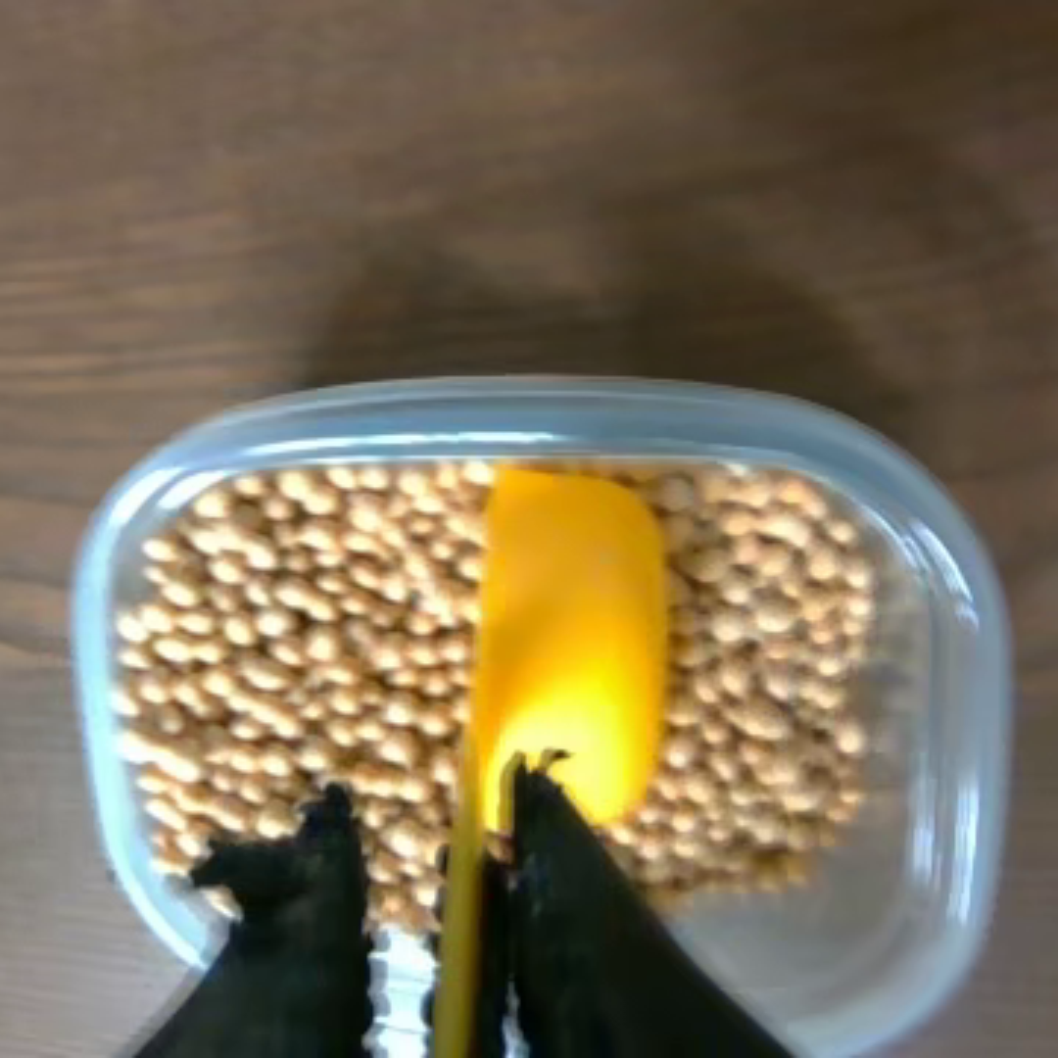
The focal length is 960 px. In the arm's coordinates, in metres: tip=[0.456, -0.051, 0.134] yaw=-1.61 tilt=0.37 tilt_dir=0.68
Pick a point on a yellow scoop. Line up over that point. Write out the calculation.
Yellow scoop: at (571, 633)
Going straight down, the gripper lands at: (506, 671)
Gap right in the picture: about 0.010 m
Gap up in the picture: about 0.006 m
Picture right, in the arm's axes = (cos(yaw), sin(yaw)) = (cos(-1.61), sin(-1.61)) = (-0.039, -0.999)
Picture up, in the arm's axes = (-sin(yaw), cos(yaw)) = (0.999, -0.039)
Move = gap right * picture right + gap up * picture up = 0.010 * (-0.039, -0.999) + 0.006 * (0.999, -0.039) = (0.006, -0.010) m
Target = tip + move = (0.456, -0.051) + (0.006, -0.010) = (0.462, -0.061) m
Distance to move = sqrt(0.006^2 + (-0.010)^2) = 0.012 m
Lined up before moving (within 0.02 m)? 0.012 < 0.02, so yes
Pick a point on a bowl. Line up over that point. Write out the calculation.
Bowl: at (844, 953)
Going straight down, the gripper lands at: (506, 671)
Gap right in the picture: about 0.059 m
Gap up in the picture: about -0.052 m
Picture right, in the arm's axes = (cos(yaw), sin(yaw)) = (cos(-1.61), sin(-1.61)) = (-0.039, -0.999)
Picture up, in the arm's axes = (-sin(yaw), cos(yaw)) = (0.999, -0.039)
Move = gap right * picture right + gap up * picture up = 0.059 * (-0.039, -0.999) + (-0.052) * (0.999, -0.039) = (-0.054, -0.057) m
Target = tip + move = (0.456, -0.051) + (-0.054, -0.057) = (0.402, -0.108) m
Distance to move = sqrt((-0.054)^2 + (-0.057)^2) = 0.079 m
Lined up before moving (within 0.02 m)? 0.079 >= 0.02, so no
